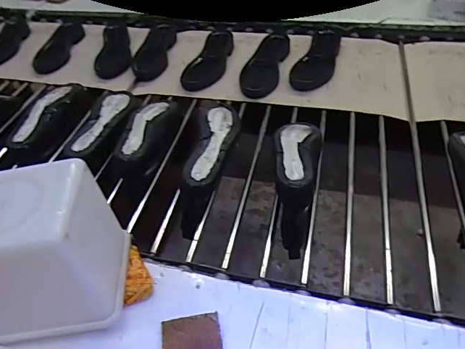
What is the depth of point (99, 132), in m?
0.780
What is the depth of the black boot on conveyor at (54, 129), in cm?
86.3
